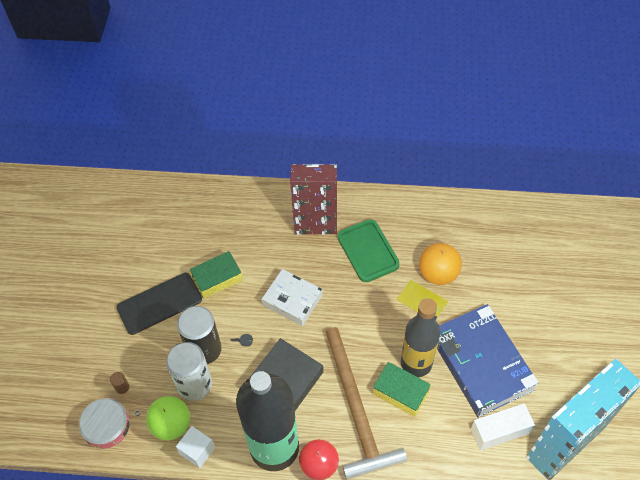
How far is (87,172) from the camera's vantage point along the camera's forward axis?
1.800 metres

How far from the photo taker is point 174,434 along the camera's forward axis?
4.746ft

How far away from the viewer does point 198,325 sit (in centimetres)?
147.0

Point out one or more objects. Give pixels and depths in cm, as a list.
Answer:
- cylinder (119, 382): 150.0 cm
- book (484, 361): 151.8 cm

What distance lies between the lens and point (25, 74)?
3113 mm

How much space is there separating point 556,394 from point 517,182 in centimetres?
140.1

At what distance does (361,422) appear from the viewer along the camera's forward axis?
1472 millimetres

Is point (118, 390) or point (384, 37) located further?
point (384, 37)

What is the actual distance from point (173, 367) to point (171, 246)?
0.343 metres

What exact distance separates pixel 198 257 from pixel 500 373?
2.079 feet

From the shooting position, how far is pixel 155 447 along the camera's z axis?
148.1 centimetres

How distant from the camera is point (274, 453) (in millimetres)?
1368

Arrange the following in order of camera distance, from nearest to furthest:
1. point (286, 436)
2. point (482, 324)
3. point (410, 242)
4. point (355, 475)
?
point (286, 436) < point (355, 475) < point (482, 324) < point (410, 242)

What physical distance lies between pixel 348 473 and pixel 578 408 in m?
0.404

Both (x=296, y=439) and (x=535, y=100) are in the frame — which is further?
(x=535, y=100)

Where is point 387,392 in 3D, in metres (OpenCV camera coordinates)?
(0.121, 0.272, 1.488)

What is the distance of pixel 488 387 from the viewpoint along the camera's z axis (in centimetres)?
149.2

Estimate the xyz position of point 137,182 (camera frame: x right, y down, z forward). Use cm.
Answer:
(-39.1, -12.3, 178.4)
